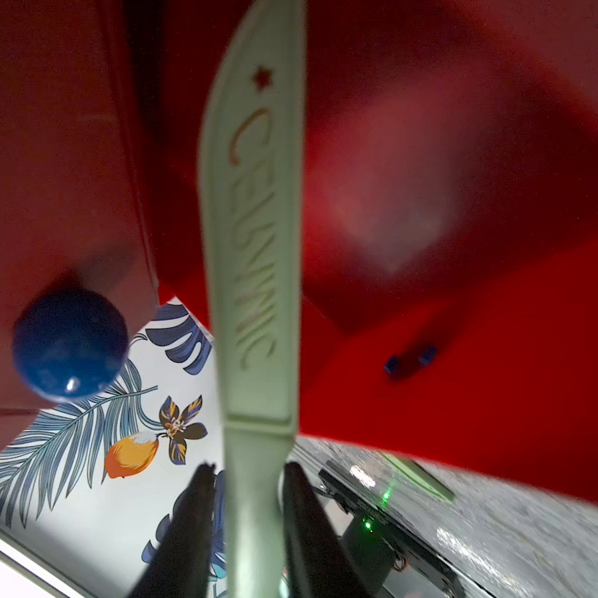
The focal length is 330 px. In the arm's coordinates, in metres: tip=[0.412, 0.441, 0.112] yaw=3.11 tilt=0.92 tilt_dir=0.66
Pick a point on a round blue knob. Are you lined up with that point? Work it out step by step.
Round blue knob: pixel (72, 327)
Spot straight below the gripper: (253, 483)
Gap right in the picture ≈ -0.056 m
Gap up in the picture ≈ 0.028 m
Picture right, in the arm's axes = (cos(yaw), sin(yaw)) = (cos(3.11), sin(3.11)) = (-1.000, 0.032)
Picture up, in the arm's axes = (-sin(yaw), cos(yaw)) = (-0.032, -1.000)
Move = gap right * picture right + gap up * picture up = -0.056 * (-1.000, 0.032) + 0.028 * (-0.032, -1.000) = (0.055, -0.030) m
Target = tip + move = (0.412, 0.441) + (0.055, -0.030) = (0.467, 0.411) m
Length of the move = sqrt(0.055^2 + (-0.030)^2) = 0.063 m
Lined up (within 0.02 m)? 0.063 >= 0.02, so no
